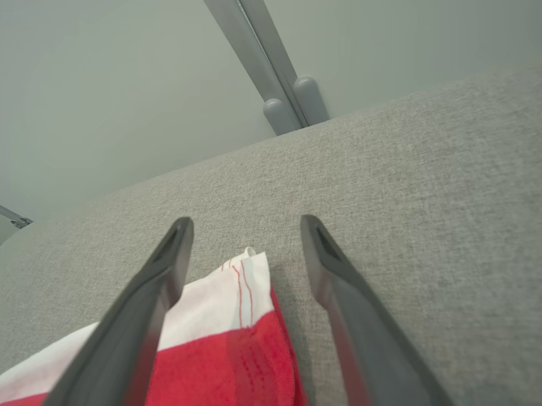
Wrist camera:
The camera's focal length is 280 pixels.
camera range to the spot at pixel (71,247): 24.0 centimetres.
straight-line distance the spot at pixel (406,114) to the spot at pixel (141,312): 17.4 centimetres.
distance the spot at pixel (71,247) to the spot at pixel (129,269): 10.6 centimetres.
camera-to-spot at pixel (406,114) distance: 17.3 centimetres.
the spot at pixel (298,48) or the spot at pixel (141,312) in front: The spot at pixel (141,312).
